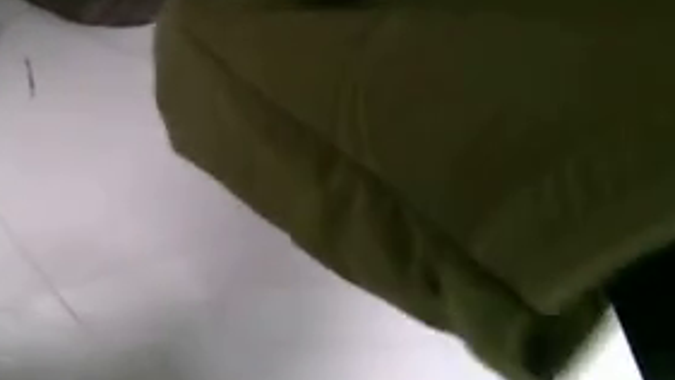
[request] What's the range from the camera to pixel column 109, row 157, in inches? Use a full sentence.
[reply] The estimated depth of pixel column 109, row 157 from the camera is 28.3 inches.
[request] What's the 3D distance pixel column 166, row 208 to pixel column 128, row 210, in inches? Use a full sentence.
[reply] The distance separating pixel column 166, row 208 and pixel column 128, row 210 is roughly 1.5 inches.
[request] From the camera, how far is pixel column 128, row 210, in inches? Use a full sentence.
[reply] From the viewpoint of this photo, pixel column 128, row 210 is 28.3 inches away.
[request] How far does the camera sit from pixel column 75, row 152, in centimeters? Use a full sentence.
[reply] Pixel column 75, row 152 has a depth from the camera of 70.1 centimeters.
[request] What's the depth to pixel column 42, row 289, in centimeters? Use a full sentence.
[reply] From the lens, pixel column 42, row 289 is about 66.6 centimeters away.
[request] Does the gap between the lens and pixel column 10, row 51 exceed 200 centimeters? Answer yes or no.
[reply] no
